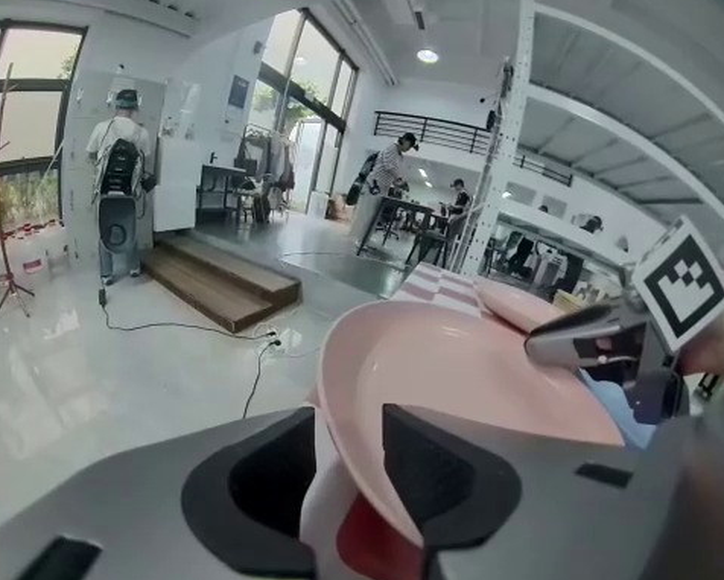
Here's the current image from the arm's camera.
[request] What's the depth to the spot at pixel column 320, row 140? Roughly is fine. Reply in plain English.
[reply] About 16 ft.
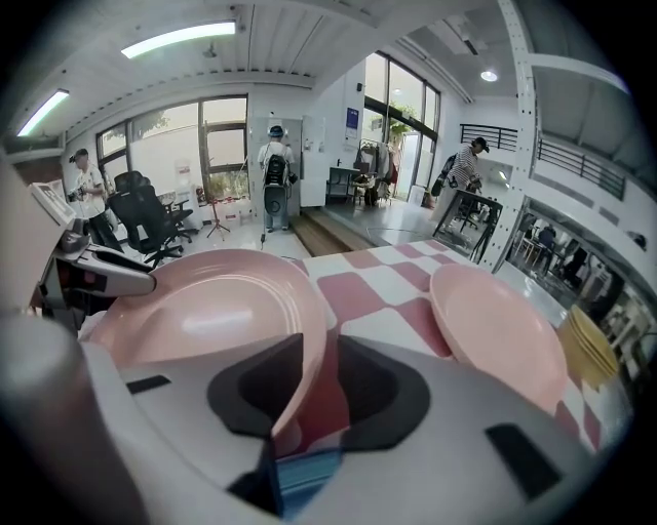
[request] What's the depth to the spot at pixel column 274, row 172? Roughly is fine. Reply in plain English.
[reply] About 6 ft.
